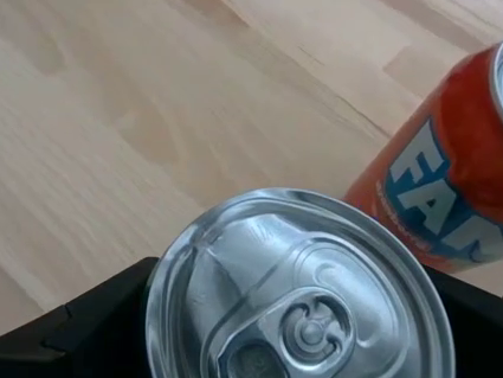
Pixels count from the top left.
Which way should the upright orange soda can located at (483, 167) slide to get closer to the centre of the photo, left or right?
left

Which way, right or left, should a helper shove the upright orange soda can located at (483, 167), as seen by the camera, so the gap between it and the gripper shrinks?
left

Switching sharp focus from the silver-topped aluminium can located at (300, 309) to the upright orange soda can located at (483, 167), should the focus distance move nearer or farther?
farther

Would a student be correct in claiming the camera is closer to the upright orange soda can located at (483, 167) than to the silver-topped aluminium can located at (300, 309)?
no

